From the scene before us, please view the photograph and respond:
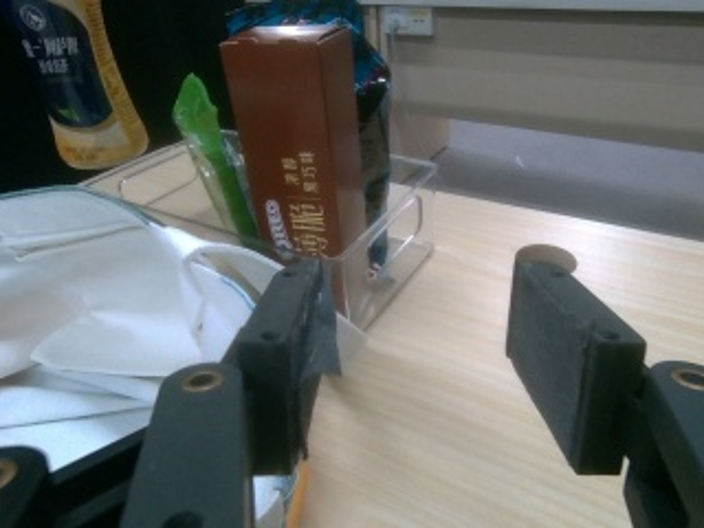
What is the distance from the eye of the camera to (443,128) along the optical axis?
7.230ft

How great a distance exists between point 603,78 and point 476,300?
128.4cm

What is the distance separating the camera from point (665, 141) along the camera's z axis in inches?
52.35

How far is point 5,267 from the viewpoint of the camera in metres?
0.31

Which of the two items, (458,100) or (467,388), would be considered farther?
(458,100)

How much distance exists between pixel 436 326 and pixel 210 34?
4.417 feet

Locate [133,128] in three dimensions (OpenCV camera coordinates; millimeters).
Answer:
(-149, -92, 332)

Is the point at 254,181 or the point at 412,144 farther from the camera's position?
the point at 412,144

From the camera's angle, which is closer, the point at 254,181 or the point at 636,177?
the point at 254,181

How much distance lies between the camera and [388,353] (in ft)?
1.05

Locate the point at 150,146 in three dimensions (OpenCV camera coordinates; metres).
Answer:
(-0.614, -0.361, 1.491)

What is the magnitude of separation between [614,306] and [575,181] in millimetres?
1774

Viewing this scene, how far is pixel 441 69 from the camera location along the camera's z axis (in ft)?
5.17

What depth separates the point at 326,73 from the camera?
0.24 m

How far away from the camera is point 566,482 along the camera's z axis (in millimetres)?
236

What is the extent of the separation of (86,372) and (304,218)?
16.3 cm

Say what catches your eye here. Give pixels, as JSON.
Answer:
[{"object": "wooden tabletop", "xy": [595, 282]}]

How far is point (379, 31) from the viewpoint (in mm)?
1614
